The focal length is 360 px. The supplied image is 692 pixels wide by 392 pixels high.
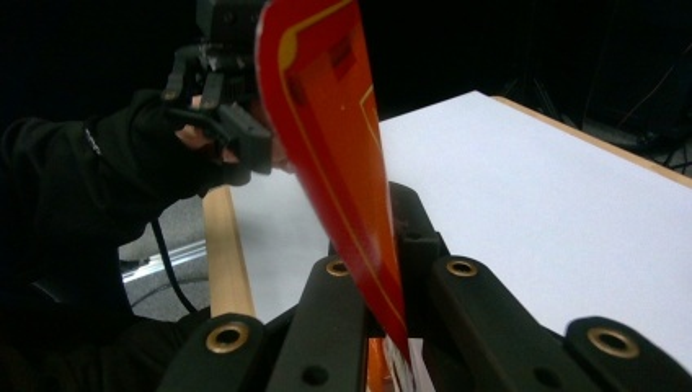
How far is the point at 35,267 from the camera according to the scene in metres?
0.408

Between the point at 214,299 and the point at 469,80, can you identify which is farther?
the point at 469,80

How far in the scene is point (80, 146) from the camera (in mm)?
365

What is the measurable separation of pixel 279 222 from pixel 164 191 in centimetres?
14.8

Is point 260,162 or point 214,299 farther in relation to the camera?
point 214,299

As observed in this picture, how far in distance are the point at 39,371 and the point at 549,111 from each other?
5.566ft

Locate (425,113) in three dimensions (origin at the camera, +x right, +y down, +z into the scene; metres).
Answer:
(0.147, -0.150, 0.651)

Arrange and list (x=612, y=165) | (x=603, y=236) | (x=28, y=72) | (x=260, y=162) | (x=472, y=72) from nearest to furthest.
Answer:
(x=260, y=162) → (x=603, y=236) → (x=612, y=165) → (x=28, y=72) → (x=472, y=72)

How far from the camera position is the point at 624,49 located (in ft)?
4.017

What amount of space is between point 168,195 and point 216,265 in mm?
110

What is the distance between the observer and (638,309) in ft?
0.987

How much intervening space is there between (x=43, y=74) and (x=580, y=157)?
3.891 ft

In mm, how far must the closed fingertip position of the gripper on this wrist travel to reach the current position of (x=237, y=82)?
175

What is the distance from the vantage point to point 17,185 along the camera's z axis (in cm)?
37.3

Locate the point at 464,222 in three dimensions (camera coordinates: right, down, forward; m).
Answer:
(0.140, 0.032, 0.416)

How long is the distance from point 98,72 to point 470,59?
128.5cm

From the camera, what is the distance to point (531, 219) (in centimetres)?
40.3

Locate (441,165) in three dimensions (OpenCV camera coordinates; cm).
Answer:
(14.0, -4.3, 51.4)

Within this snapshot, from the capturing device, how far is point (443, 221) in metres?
0.425

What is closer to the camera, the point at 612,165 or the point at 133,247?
the point at 612,165

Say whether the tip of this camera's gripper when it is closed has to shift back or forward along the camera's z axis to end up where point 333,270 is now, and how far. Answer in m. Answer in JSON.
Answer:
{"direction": "back", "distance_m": 0.038}

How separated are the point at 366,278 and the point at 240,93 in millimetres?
220

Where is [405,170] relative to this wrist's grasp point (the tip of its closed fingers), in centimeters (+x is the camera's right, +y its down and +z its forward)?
(8.0, -4.3, 40.8)

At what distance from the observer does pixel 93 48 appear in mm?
912

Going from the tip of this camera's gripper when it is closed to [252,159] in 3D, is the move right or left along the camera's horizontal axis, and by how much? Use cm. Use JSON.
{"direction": "left", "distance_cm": 5.5}

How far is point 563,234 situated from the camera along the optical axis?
14.90 inches

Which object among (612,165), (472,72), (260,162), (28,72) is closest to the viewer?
(260,162)
